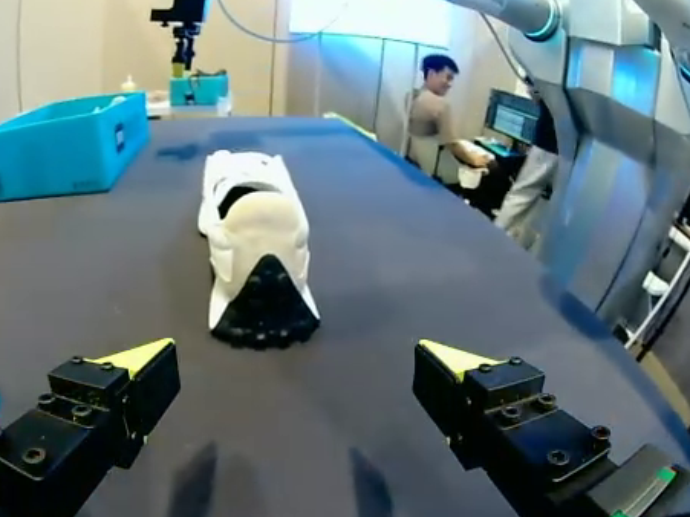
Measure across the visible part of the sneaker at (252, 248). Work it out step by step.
True size: about 7.6 cm
Opposite edges: (208, 253), (308, 242)
Apparent size = sqrt((308 - 208)^2 + (253 - 242)^2) = 101 px
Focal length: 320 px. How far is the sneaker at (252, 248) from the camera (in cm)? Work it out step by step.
Depth = focal length * true size / apparent size = 320 * 7.6 / 101 = 24.1 cm
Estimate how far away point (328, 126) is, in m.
1.042
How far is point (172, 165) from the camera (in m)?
0.619
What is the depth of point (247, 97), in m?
2.355
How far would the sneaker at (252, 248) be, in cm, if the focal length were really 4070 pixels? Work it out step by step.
Depth = focal length * true size / apparent size = 4070 * 7.6 / 101 = 306.3 cm
